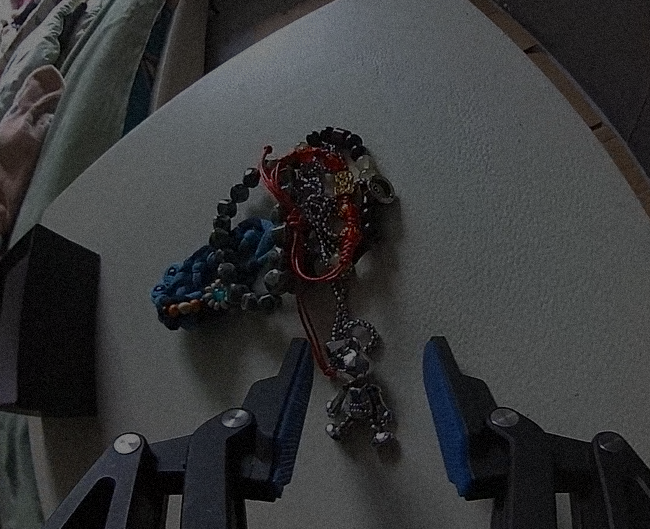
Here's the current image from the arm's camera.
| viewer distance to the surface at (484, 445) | 0.069 m |
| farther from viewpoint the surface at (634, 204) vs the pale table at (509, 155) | the pale table at (509, 155) |
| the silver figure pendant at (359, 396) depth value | 0.124 m |
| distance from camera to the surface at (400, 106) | 0.162 m |
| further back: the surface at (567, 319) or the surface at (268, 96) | the surface at (268, 96) |
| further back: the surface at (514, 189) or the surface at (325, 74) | the surface at (325, 74) |
